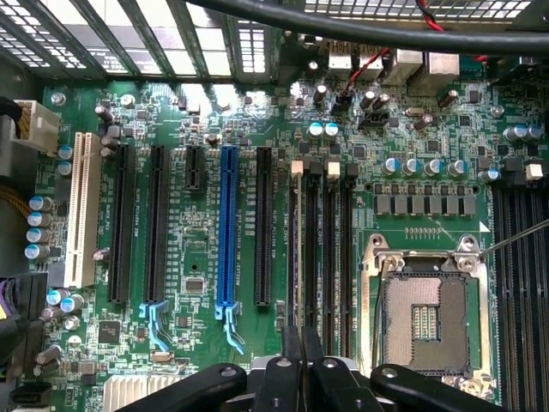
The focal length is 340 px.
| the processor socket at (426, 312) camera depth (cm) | 20 |
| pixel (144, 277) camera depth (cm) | 19 |
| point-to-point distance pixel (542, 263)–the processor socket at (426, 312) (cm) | 8 |
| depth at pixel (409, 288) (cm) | 20 |
